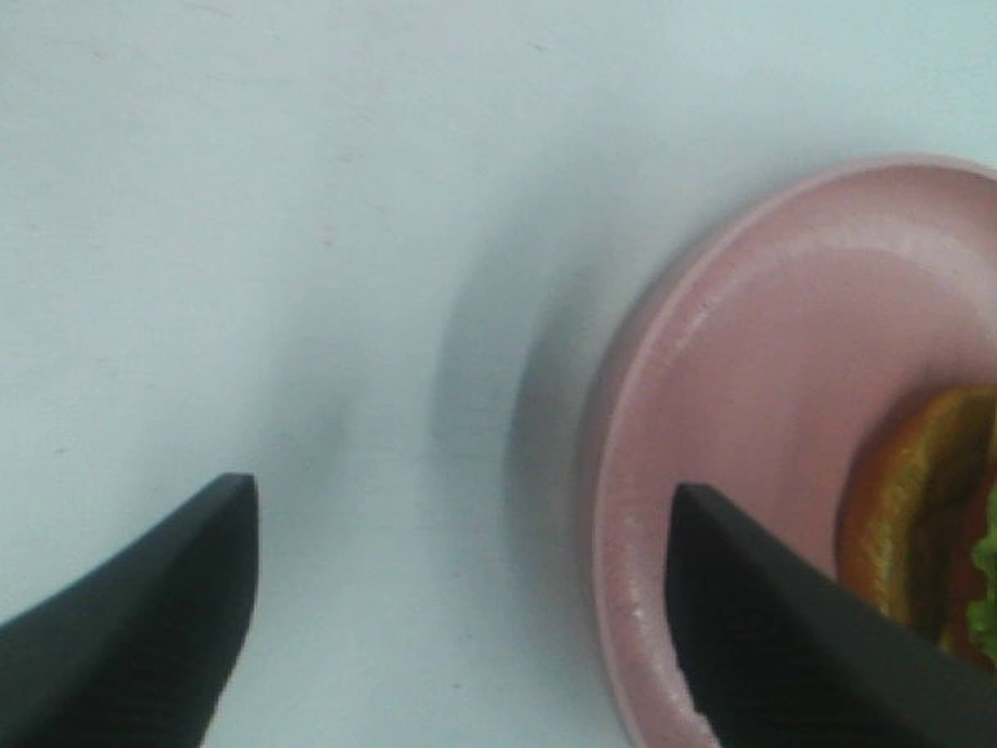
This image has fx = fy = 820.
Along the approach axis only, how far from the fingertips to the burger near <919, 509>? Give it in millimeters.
90 mm
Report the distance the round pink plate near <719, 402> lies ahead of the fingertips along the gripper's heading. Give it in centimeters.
10.1 cm
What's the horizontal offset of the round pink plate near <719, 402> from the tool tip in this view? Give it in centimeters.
7.0 cm right
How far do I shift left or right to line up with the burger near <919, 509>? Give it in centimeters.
12.4 cm right
